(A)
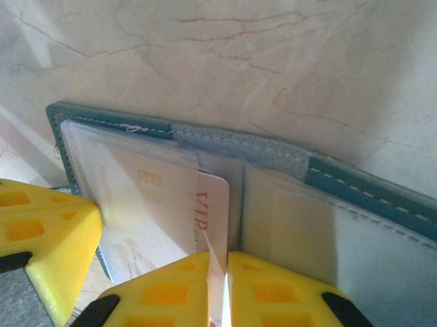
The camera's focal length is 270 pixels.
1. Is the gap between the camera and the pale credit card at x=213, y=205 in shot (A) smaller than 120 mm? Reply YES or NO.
YES
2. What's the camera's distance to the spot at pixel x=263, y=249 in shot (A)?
Measured from the camera, the spot at pixel x=263, y=249 in shot (A) is 82 mm away.
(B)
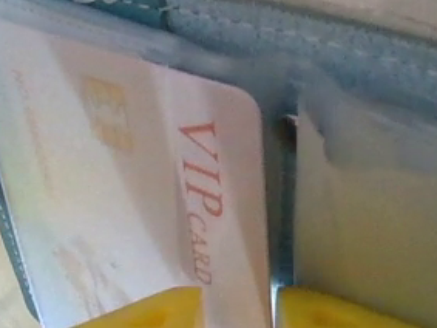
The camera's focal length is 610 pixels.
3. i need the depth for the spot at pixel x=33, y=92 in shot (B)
The picture puts the spot at pixel x=33, y=92 in shot (B) at a depth of 100 mm.
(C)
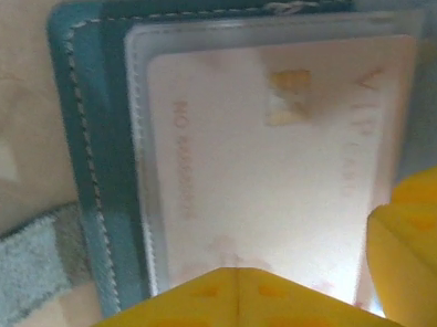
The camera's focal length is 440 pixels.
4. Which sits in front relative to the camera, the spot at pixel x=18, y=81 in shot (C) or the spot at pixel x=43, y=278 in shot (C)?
Comparing the spot at pixel x=18, y=81 in shot (C) with the spot at pixel x=43, y=278 in shot (C), the nearer to the camera is the spot at pixel x=18, y=81 in shot (C).
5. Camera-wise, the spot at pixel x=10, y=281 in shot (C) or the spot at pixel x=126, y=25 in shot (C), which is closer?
Out of the spot at pixel x=10, y=281 in shot (C) and the spot at pixel x=126, y=25 in shot (C), closest to the camera is the spot at pixel x=126, y=25 in shot (C).
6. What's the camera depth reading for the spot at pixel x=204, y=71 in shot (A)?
The spot at pixel x=204, y=71 in shot (A) appears at a camera distance of 70 mm.
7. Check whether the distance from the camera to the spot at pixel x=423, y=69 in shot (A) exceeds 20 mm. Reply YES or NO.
YES
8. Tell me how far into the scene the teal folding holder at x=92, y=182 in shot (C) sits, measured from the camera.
The z-distance from the camera to the teal folding holder at x=92, y=182 in shot (C) is 89 mm.
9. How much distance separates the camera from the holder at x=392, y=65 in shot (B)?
The camera depth at the holder at x=392, y=65 in shot (B) is 63 mm.
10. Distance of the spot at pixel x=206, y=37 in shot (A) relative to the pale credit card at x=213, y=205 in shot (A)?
Measured point to point, the pale credit card at x=213, y=205 in shot (A) and the spot at pixel x=206, y=37 in shot (A) are 46 mm apart.
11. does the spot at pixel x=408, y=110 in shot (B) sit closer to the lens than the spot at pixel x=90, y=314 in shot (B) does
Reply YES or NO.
YES
